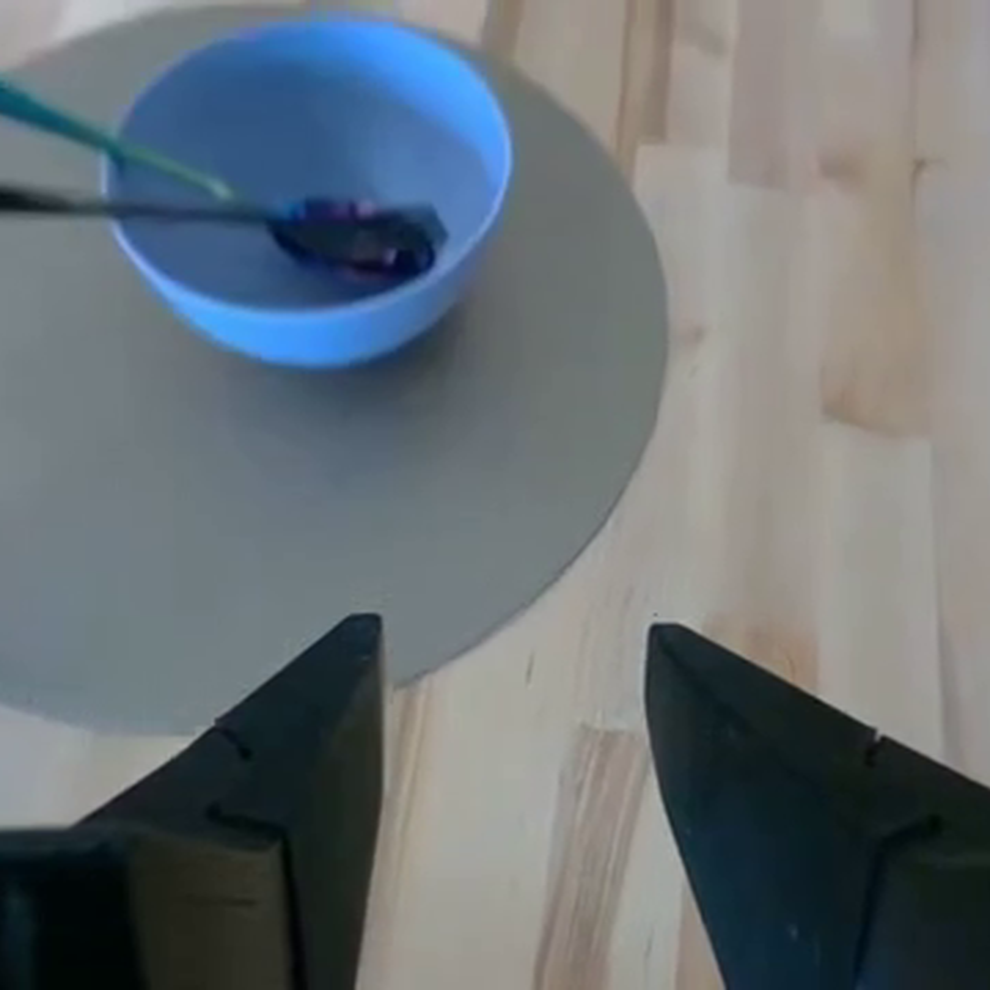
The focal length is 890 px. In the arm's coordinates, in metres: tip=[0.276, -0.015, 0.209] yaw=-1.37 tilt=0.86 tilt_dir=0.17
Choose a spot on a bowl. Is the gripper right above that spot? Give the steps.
Bowl: pixel (323, 105)
Spot straight below the gripper: (458, 872)
Gap right in the image ≈ -0.056 m
Gap up in the image ≈ 0.288 m
Image right, in the arm's axes = (cos(yaw), sin(yaw)) = (cos(-1.37), sin(-1.37)) = (0.199, -0.980)
Image up, in the arm's axes = (-sin(yaw), cos(yaw)) = (0.980, 0.199)
Move = gap right × image right + gap up × image up = -0.056 × (0.199, -0.980) + 0.288 × (0.980, 0.199) = (0.271, 0.112) m
Target = tip + move = (0.276, -0.015) + (0.271, 0.112) = (0.547, 0.097) m
Length of the move = √(0.271² + 0.112²) = 0.293 m
Lined up (within 0.02 m)? 0.293 ≥ 0.02, so no
